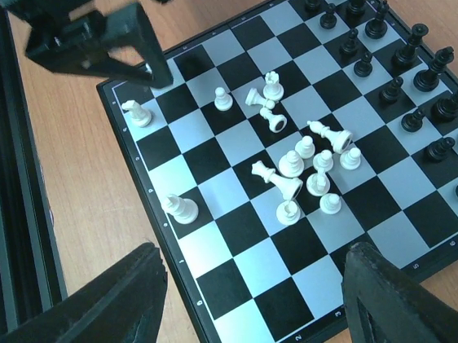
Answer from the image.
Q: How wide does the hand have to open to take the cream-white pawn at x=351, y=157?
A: about 0.015 metres
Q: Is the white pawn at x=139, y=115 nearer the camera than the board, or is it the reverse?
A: the board
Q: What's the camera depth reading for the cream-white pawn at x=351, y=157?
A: about 0.238 metres
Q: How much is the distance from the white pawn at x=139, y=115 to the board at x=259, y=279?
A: about 0.166 metres
